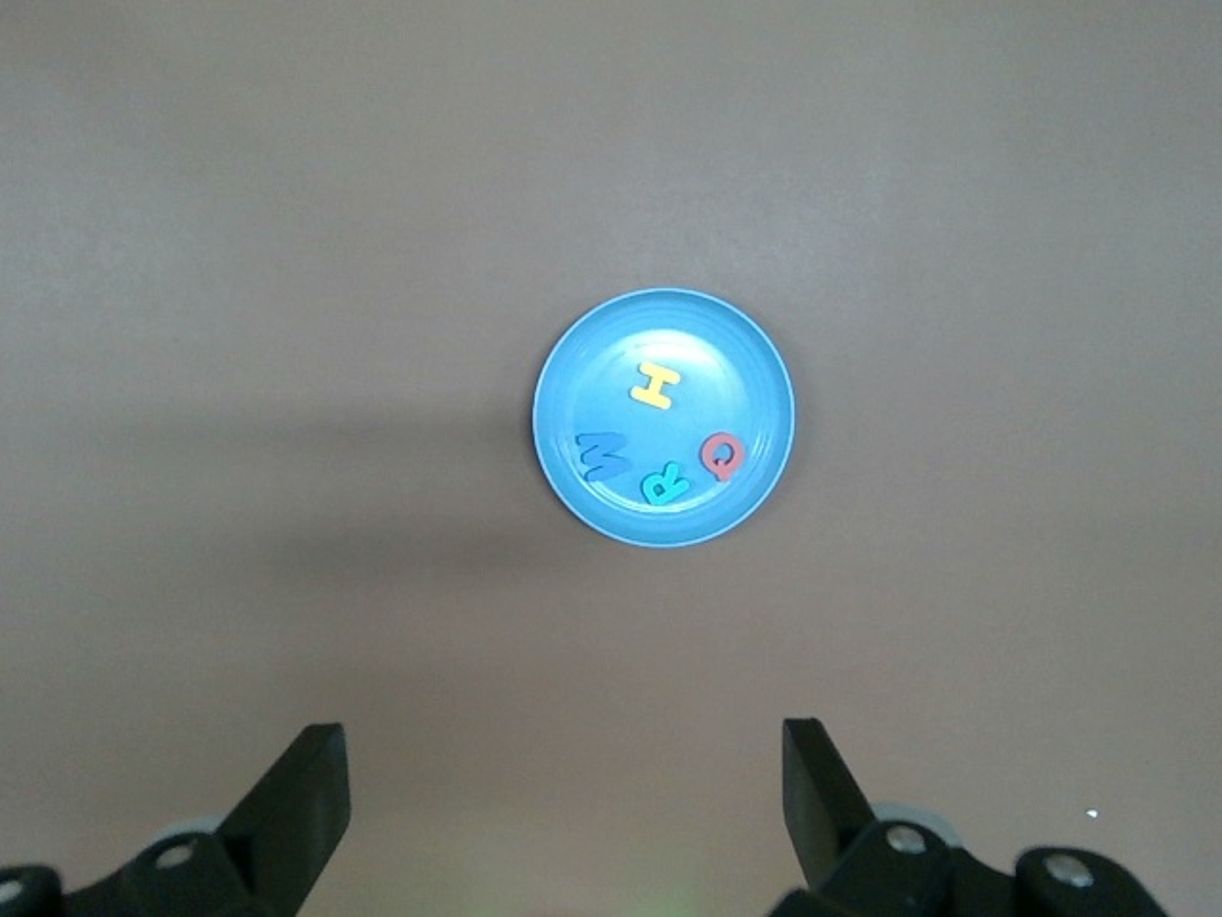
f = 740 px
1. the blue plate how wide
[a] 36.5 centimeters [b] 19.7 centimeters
[b]
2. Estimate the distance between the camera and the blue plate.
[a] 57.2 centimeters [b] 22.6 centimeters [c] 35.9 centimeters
[a]
